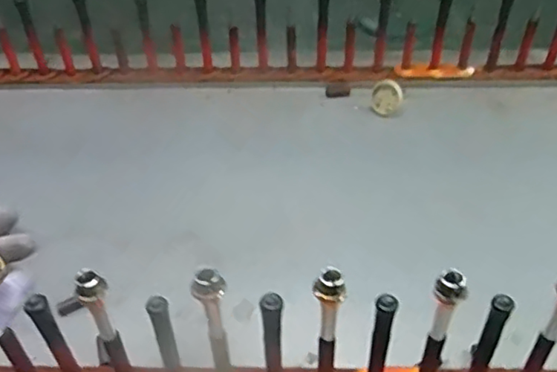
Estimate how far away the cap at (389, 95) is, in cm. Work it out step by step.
Opposite edges: (387, 79), (387, 117)
True span ≈ 6.8 cm
Span in pixels = 117 − 79 = 38 px
Focal length ≈ 570 px
Depth = focal length × true span / span in pixels = 570 × 6.8 / 38 = 102.0 cm
